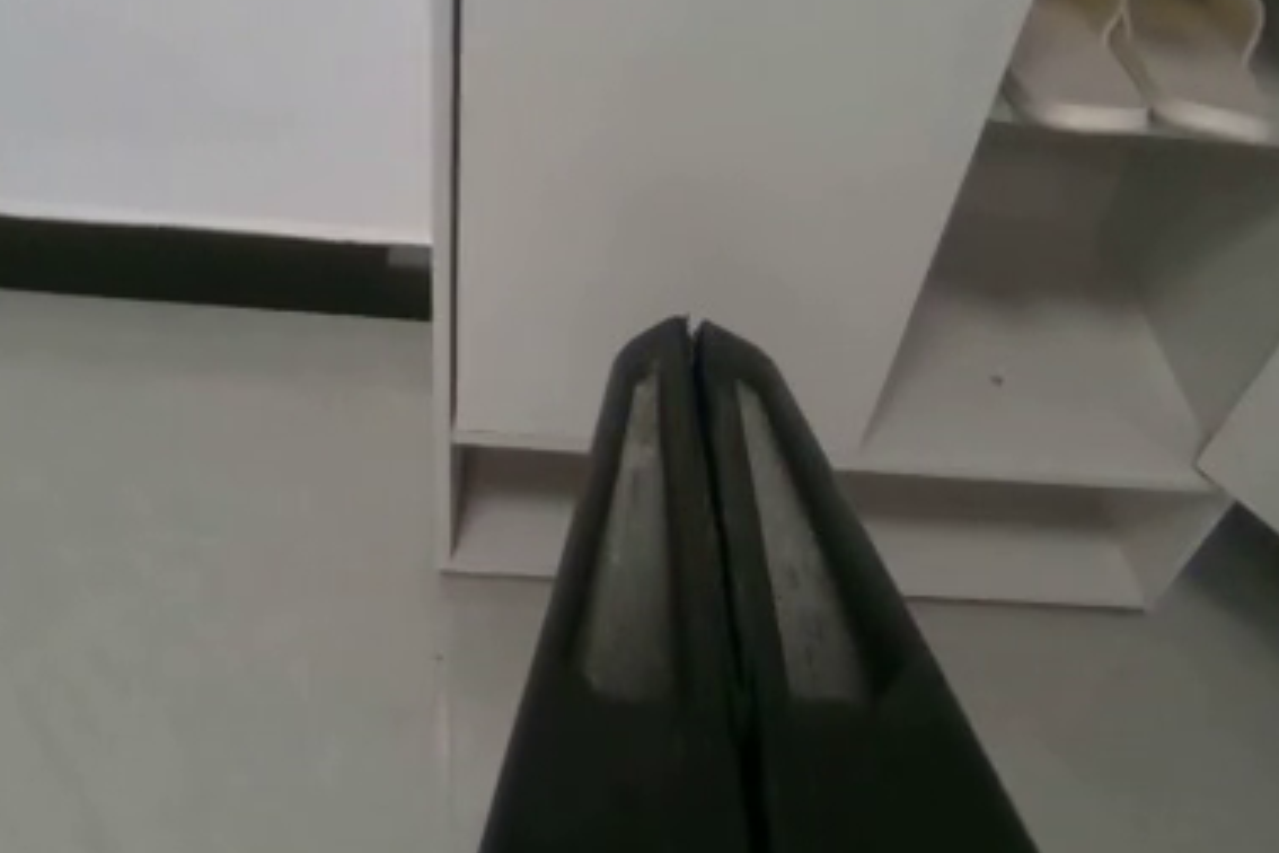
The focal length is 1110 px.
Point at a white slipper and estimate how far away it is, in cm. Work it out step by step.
Pixel: (1196, 15)
Edge pixels: (1114, 45), (1257, 45)
Size in pixels = 1257 - 1114 = 143 px
True size ≈ 8.8 cm
Distance from the camera = focal length × true size / size in pixels = 1110 × 8.8 / 143 = 68.3 cm
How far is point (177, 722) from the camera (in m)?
0.705
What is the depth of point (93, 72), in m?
0.824
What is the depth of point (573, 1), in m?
0.483
